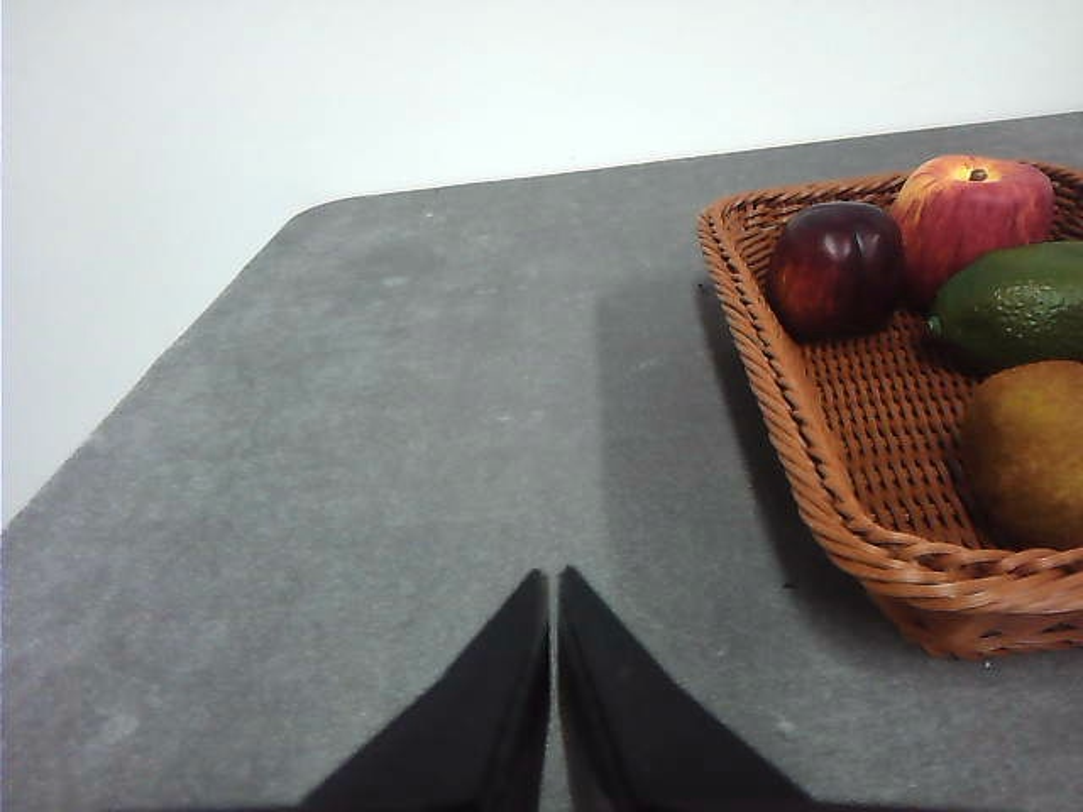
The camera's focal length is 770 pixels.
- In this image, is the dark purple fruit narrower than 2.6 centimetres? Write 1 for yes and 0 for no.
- 0
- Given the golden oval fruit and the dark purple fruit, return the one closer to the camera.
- The golden oval fruit
